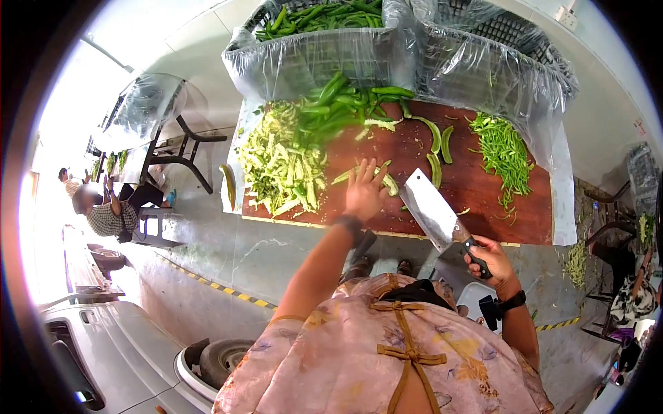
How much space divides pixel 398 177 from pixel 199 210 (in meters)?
1.526

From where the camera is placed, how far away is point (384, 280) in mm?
402

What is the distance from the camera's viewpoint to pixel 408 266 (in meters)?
1.220

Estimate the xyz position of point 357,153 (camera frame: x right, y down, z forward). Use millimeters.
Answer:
(19, -174, 544)

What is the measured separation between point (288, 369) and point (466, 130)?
671 millimetres

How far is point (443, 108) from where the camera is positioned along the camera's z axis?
536 millimetres

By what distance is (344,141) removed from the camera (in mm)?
549

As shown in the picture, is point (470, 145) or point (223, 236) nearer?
point (470, 145)

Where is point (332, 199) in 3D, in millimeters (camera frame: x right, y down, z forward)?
(-46, -50, 544)

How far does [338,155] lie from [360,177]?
99mm

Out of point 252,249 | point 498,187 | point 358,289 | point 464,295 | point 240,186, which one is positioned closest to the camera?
point 358,289

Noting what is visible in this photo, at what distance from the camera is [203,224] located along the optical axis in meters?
1.344

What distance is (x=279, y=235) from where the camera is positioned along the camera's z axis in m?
1.292

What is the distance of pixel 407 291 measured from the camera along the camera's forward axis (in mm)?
356

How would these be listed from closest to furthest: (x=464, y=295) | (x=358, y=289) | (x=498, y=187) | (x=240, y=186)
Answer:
(x=358, y=289)
(x=498, y=187)
(x=240, y=186)
(x=464, y=295)

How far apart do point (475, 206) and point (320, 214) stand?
41.3 centimetres

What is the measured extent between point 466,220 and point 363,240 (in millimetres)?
287

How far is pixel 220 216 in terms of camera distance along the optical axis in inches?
52.16

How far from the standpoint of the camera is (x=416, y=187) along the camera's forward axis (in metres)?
0.470

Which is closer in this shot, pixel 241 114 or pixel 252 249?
pixel 241 114

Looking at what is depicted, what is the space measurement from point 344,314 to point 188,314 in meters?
1.797

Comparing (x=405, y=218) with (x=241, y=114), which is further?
(x=241, y=114)

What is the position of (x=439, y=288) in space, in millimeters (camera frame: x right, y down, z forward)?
(200, 155, 429)
